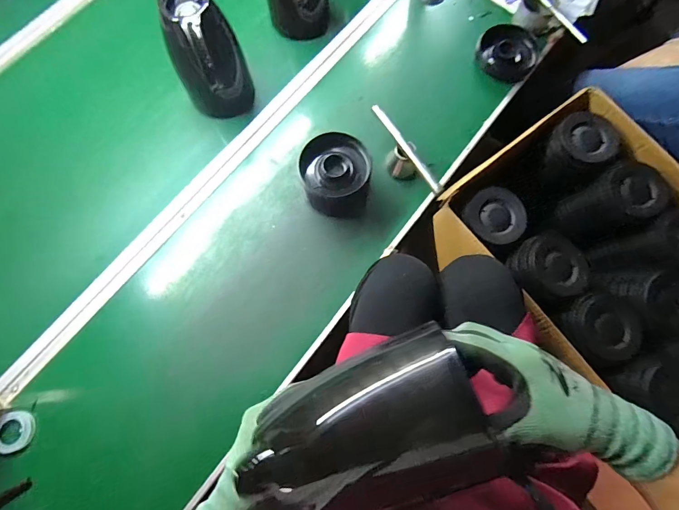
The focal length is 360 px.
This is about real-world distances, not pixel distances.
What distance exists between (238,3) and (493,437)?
2.650 feet

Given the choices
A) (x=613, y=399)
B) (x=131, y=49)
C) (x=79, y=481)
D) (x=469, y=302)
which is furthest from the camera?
(x=131, y=49)

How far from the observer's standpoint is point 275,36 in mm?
754

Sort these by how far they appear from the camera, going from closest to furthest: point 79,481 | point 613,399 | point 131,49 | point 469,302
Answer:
point 613,399
point 469,302
point 79,481
point 131,49

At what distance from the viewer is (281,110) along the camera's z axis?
2.340ft

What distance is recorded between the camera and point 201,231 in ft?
2.21

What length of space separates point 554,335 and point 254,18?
817 millimetres

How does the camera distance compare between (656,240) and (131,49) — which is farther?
(131,49)

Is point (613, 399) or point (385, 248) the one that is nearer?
point (613, 399)

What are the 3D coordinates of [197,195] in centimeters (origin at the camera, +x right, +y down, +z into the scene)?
(-26.8, -11.2, 67.5)

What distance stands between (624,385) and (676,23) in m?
1.65

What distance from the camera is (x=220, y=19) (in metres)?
0.59

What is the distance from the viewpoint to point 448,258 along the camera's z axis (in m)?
0.67

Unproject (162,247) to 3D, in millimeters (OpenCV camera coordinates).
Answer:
(-321, -14, 647)

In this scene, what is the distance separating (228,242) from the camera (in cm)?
65.2

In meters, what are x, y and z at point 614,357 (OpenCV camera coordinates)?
(0.458, 0.171, 0.593)

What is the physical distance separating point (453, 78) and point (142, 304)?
76.1 cm

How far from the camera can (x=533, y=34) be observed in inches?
29.50

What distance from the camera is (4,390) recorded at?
57.1cm

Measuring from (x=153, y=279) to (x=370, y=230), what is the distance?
1.321ft

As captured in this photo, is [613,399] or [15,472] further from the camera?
[15,472]

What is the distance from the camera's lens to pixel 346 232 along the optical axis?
66.3 cm

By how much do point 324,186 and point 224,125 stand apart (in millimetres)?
355
